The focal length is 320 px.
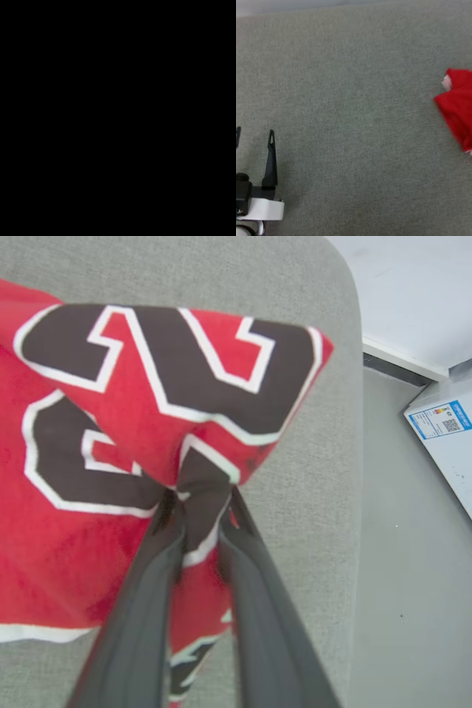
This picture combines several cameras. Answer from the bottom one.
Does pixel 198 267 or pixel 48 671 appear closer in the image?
pixel 48 671

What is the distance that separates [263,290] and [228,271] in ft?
0.092

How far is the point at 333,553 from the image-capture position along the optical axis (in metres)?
0.216

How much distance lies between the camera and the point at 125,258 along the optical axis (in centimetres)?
18.2

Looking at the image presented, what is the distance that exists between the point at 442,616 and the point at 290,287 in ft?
2.908

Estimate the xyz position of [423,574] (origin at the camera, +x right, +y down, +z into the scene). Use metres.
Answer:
(0.451, 0.249, 0.826)

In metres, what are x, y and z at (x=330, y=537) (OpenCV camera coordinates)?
(0.061, 0.042, 0.217)

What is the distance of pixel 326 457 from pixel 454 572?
0.852 m

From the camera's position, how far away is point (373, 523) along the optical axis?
0.760 metres

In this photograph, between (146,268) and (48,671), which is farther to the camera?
(146,268)

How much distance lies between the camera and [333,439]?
23.1 cm

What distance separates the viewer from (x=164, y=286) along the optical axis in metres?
0.189

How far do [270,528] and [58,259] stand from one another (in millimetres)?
194

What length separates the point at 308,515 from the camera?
0.212m

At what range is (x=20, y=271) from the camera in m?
0.152

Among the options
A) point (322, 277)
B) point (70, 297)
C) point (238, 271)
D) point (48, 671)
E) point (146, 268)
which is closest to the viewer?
point (48, 671)

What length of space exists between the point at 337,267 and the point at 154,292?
0.173 metres

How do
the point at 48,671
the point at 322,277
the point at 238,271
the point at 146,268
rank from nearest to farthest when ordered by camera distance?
the point at 48,671
the point at 146,268
the point at 238,271
the point at 322,277

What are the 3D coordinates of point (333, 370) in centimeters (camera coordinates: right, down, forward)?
(7.1, -7.5, 24.4)

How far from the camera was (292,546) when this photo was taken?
202mm

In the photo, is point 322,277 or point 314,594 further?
point 322,277

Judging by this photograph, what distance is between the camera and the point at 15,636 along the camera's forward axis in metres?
0.129

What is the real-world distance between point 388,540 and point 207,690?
71.5 cm
